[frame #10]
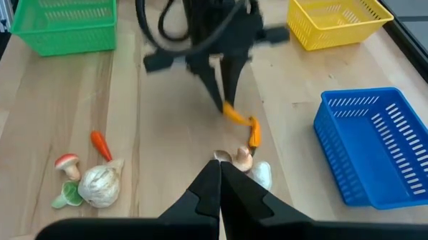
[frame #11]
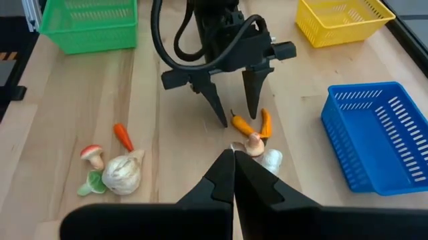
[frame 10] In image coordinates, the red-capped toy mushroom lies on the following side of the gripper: left.
